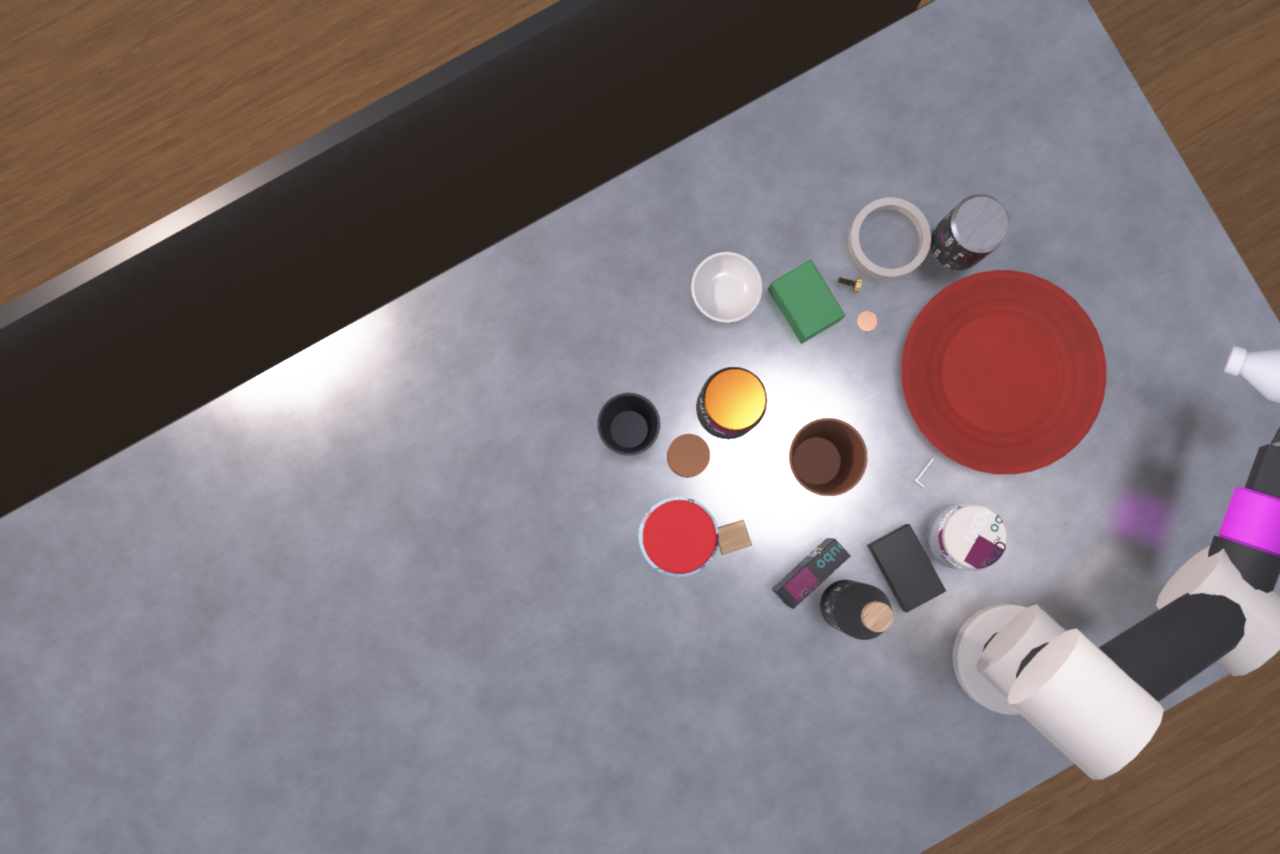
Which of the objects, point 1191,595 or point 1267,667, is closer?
point 1191,595

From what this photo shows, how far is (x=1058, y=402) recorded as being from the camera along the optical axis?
5.711 feet

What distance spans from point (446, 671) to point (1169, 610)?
800 mm

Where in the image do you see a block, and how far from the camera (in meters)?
(806,301), 1.703 meters

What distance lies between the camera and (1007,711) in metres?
1.69

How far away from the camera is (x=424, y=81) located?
1.54m

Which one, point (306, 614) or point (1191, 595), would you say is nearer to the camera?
point (1191, 595)

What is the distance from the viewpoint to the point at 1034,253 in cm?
175.9

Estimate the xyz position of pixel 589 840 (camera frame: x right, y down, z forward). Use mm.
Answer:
(-58, 478, 1709)

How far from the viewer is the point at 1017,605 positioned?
1.71 meters

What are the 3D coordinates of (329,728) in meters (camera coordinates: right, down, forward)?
(-0.361, 0.350, 1.716)

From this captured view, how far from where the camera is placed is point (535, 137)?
6.222 ft

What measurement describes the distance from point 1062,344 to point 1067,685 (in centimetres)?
53.5

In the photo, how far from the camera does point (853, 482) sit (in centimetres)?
164.1

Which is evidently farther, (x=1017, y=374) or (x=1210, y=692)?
(x=1210, y=692)

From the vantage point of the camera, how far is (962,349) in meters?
1.75

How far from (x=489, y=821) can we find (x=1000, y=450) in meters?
0.73

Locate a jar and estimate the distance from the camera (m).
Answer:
(966,536), 1.640 m

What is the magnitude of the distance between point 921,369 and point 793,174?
0.28 metres
